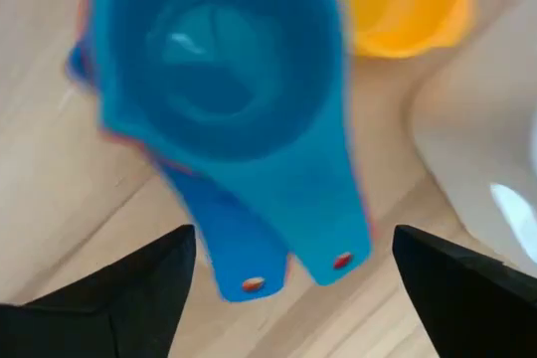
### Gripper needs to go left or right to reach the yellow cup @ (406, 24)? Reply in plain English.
Going by the photo, right.

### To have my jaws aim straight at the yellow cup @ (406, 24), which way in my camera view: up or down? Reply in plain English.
The answer is up.

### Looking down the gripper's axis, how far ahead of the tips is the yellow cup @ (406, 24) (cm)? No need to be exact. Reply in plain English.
I'd say 7 cm.

